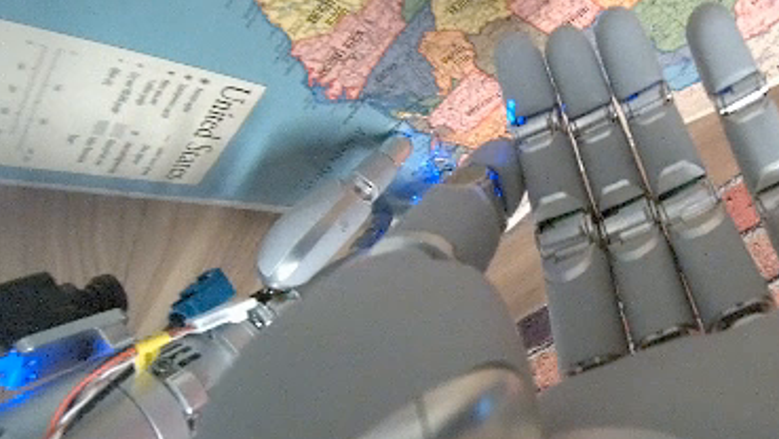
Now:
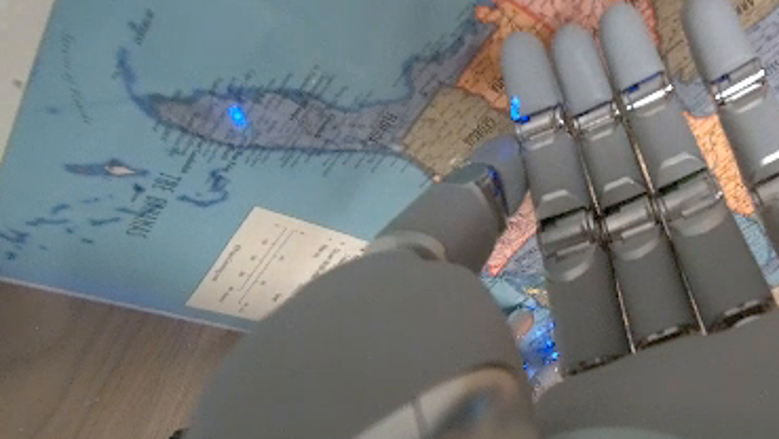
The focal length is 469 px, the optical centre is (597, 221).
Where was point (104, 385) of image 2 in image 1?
out of view
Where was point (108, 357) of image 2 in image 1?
out of view
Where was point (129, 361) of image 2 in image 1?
out of view
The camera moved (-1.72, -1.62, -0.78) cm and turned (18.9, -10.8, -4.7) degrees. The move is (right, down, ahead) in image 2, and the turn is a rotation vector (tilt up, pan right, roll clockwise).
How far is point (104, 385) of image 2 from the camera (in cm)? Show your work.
Same point in image 1: out of view, so can't triangulate
Estimated depth ~ 33.7 cm
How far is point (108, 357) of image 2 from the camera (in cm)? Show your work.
Same point in image 1: out of view, so can't triangulate
Estimated depth ~ 31.8 cm
